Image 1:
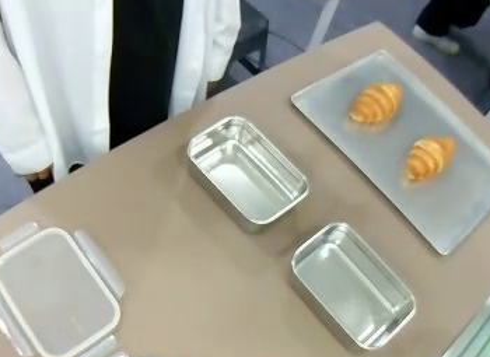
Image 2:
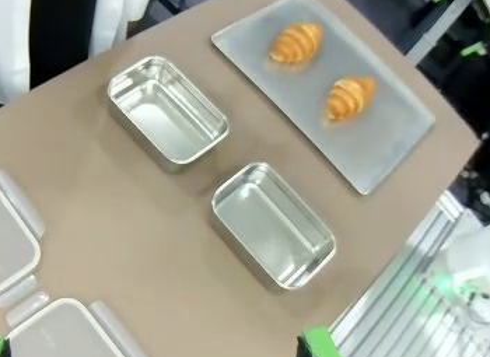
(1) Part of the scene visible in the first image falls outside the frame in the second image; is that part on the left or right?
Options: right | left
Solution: left
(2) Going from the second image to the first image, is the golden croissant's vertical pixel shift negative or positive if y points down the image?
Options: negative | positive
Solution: positive
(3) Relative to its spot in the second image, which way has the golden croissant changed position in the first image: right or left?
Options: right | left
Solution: right
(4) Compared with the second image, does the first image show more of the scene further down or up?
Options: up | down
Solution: up
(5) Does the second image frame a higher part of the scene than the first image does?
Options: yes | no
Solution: no
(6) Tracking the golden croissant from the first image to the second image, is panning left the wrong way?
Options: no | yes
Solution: no
